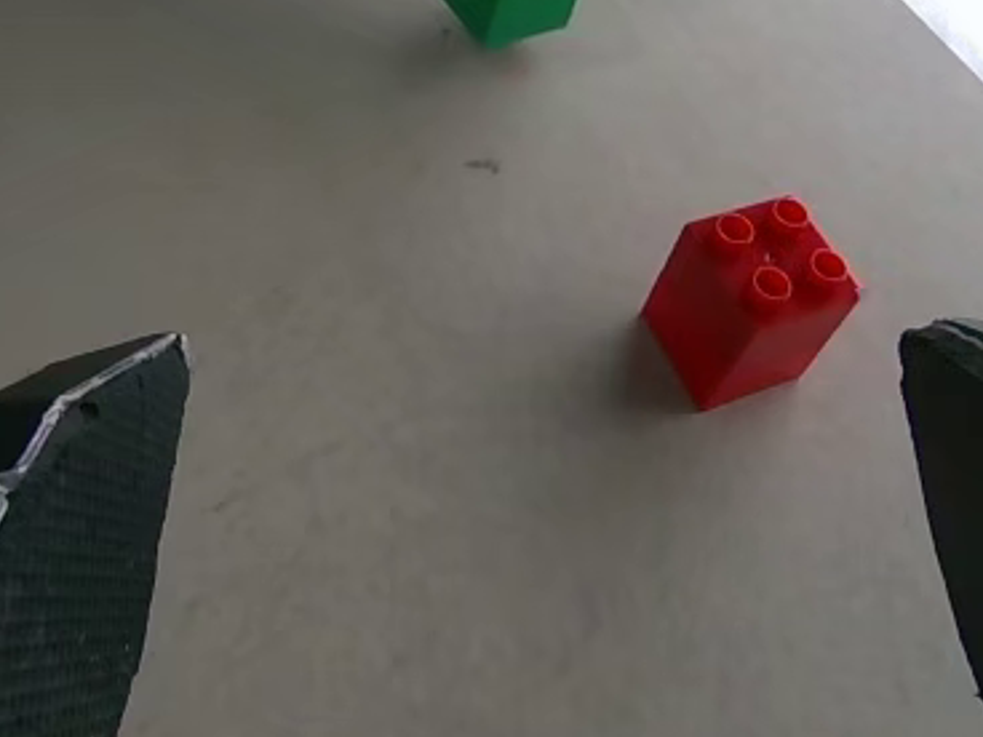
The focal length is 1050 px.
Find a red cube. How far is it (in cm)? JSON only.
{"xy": [751, 297], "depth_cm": 22.0}
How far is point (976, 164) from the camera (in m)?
0.31
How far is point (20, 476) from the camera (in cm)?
6.9
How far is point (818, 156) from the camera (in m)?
0.30
